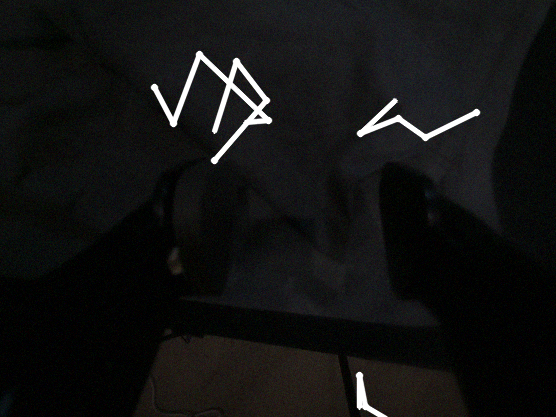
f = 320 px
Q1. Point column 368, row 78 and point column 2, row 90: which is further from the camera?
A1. Point column 2, row 90.

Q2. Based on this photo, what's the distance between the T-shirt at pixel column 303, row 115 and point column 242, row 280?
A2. 3.7 inches.

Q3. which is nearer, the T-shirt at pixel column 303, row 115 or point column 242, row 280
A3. The T-shirt at pixel column 303, row 115.

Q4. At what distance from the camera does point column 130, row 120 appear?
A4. 6.7 inches.

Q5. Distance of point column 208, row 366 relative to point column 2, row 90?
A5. 41.2 inches.

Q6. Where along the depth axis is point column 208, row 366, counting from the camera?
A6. 41.1 inches.

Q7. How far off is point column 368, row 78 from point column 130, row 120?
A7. 4.8 inches.

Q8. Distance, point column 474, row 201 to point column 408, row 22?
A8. 3.8 inches.

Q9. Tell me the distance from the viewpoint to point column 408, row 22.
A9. 5.6 inches.

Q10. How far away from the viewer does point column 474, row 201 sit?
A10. 6.4 inches.

